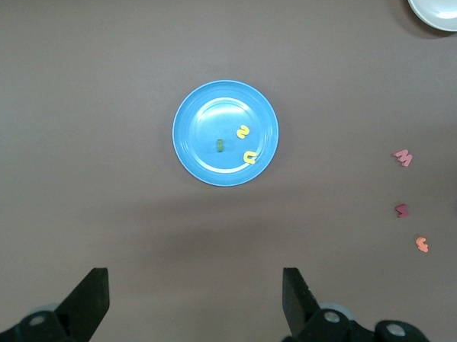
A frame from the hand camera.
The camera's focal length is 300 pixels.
1. Where is the blue plate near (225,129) relative to my fingertips, in my own frame in cm? No need to be exact.
3 cm to the right, 9 cm up, 42 cm forward
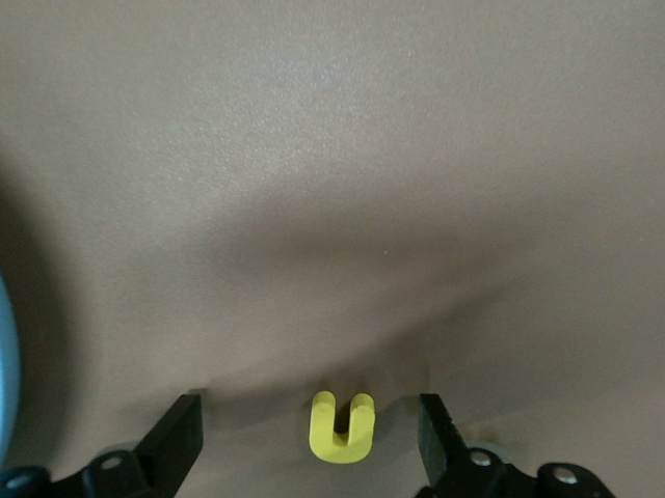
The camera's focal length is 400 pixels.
2. Where is the blue plate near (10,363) relative to my fingertips, in my own frame in cm? No need to be exact.
9 cm to the left, 3 cm up, 4 cm back
